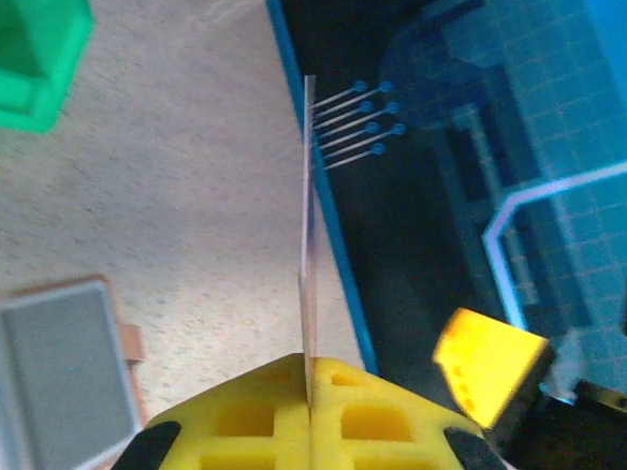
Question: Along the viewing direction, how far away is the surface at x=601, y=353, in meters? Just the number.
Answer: 0.538

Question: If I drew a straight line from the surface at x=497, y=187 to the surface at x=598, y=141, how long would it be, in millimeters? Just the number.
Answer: 131

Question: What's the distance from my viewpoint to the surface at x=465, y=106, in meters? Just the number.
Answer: 0.609

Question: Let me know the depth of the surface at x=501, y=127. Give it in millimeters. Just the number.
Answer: 588

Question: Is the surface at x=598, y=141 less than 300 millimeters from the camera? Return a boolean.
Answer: false

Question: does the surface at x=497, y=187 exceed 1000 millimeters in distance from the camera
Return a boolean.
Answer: false

